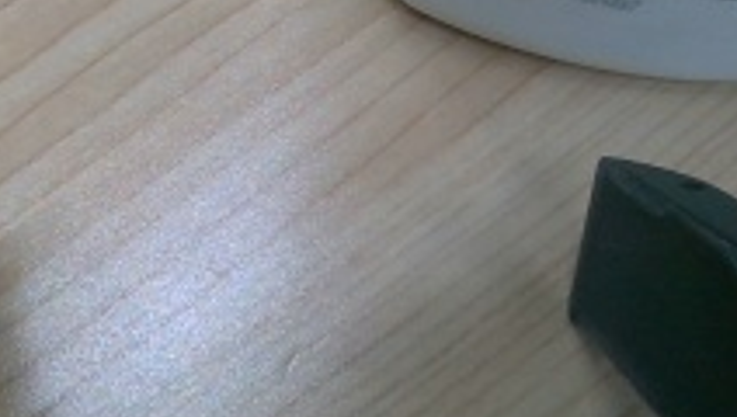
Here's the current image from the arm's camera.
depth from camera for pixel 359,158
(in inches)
approximately 4.5 inches
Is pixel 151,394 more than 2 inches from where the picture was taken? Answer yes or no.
yes
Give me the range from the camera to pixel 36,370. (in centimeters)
approximately 9.3 centimeters
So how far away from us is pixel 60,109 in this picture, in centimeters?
approximately 10.9 centimeters
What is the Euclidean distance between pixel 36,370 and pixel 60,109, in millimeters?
approximately 40 millimeters
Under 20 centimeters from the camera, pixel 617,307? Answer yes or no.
yes
